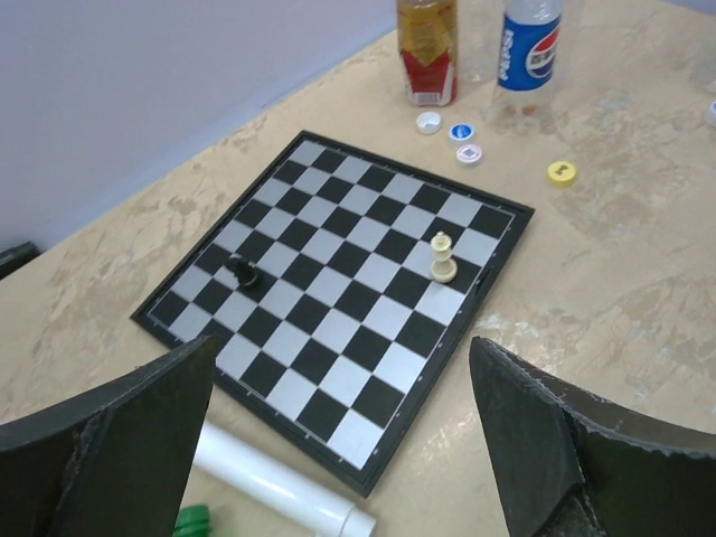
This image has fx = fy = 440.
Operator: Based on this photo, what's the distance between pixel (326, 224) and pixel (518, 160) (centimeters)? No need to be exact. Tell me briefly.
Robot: Pixel (326, 224) and pixel (518, 160) are 24 centimeters apart.
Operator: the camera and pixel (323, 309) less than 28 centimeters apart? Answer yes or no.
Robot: No.
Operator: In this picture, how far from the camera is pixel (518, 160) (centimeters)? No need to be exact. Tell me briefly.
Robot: The distance from the camera to pixel (518, 160) is 51 centimeters.
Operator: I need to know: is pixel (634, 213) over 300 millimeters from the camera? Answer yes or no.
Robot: Yes.
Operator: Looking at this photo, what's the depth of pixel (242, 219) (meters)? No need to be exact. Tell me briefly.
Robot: The z-distance from the camera to pixel (242, 219) is 0.51 meters.
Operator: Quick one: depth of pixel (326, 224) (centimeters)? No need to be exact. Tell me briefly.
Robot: The camera sees pixel (326, 224) at a depth of 49 centimeters.
